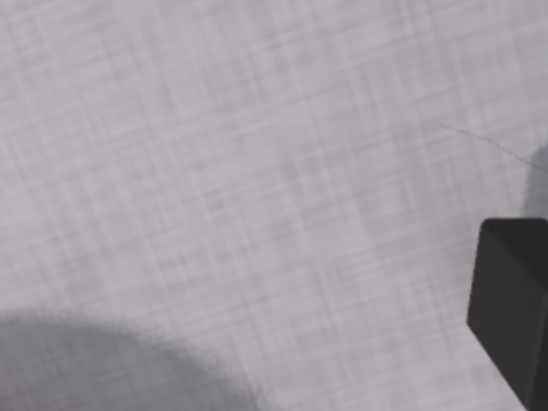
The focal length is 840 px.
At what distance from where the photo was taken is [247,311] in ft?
0.43

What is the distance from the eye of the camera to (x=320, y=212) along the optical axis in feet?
0.41

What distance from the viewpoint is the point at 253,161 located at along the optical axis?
0.12 m

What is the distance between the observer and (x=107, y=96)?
11.7 centimetres
